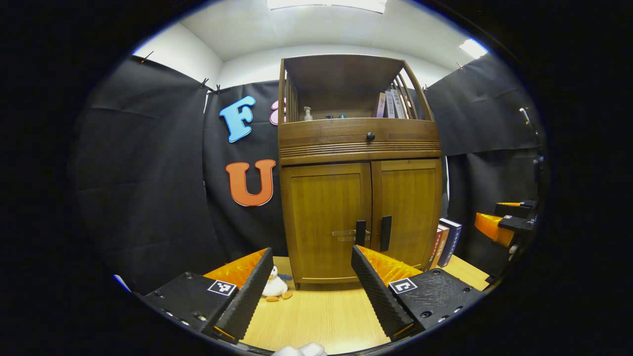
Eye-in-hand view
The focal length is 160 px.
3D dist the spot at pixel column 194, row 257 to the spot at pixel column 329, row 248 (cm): 72.2
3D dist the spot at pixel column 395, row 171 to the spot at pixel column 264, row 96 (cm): 91.5
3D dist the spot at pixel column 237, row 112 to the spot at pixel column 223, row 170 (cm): 42.4
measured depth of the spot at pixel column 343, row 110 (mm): 757
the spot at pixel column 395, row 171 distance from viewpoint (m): 0.440
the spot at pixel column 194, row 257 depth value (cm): 56.0
